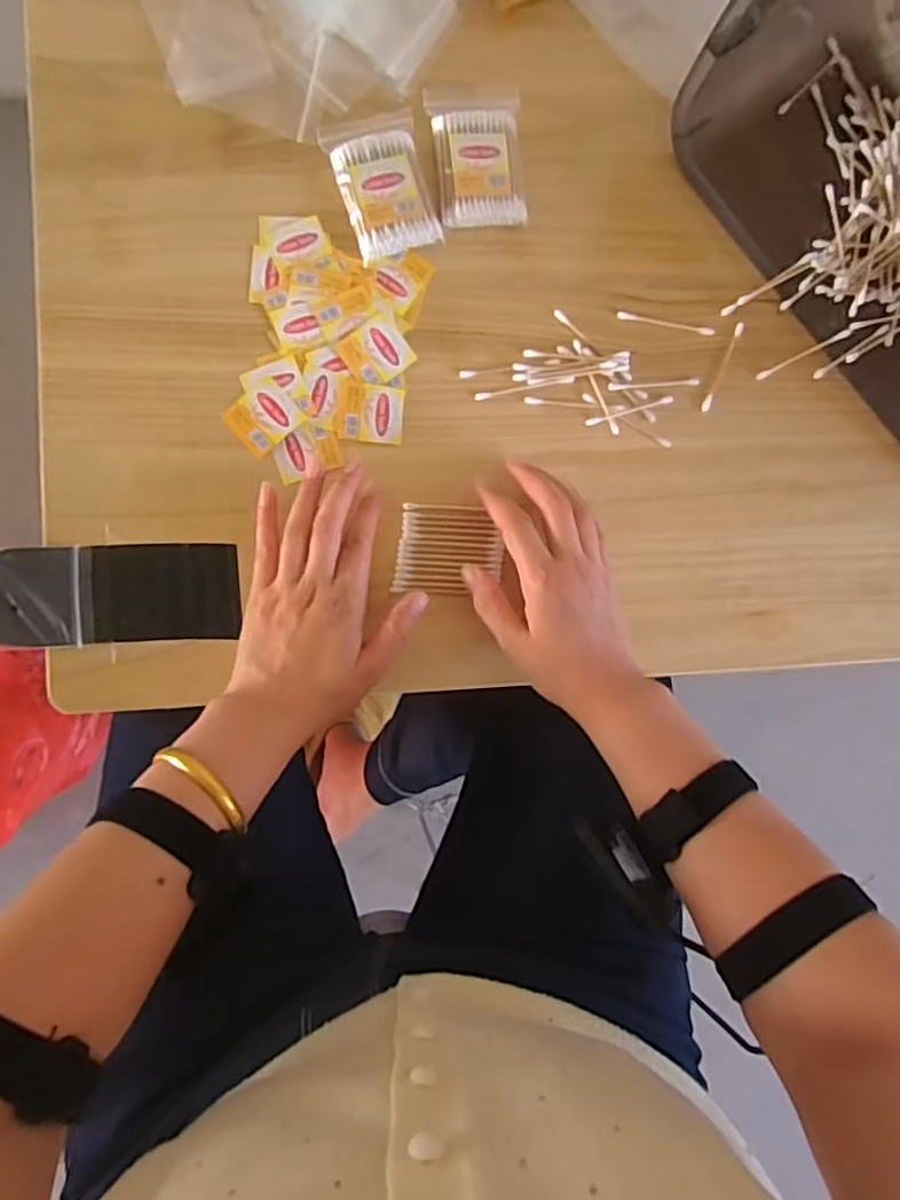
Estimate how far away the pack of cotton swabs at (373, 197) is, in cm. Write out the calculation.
Opposite edges: (362, 120), (399, 255)
True size ~ 9.5 cm
Size in pixels = sqrt((399 - 362)**2 + (255 - 120)**2) = 140 px
Focal length ~ 690 px
Depth = focal length * true size / size in pixels = 690 * 9.5 / 140 = 46.8 cm
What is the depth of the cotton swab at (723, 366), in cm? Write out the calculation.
Opposite edges: (742, 321), (702, 413)
True size ~ 7.4 cm
Size in pixels = sqrt((742 - 702)**2 + (413 - 321)**2) = 100 px
Depth = focal length * true size / size in pixels = 690 * 7.4 / 100 = 51.1 cm
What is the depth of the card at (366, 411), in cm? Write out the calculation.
Opposite edges: (335, 415), (404, 415)
True size ~ 4.7 cm
Size in pixels = 404 - 335 = 69 px
Depth = focal length * true size / size in pixels = 690 * 4.7 / 69 = 47.0 cm
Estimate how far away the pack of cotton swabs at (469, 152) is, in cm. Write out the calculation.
Opposite edges: (473, 93), (473, 228)
True size ~ 9.3 cm
Size in pixels = 228 - 93 = 135 px
Depth = focal length * true size / size in pixels = 690 * 9.3 / 135 = 47.5 cm
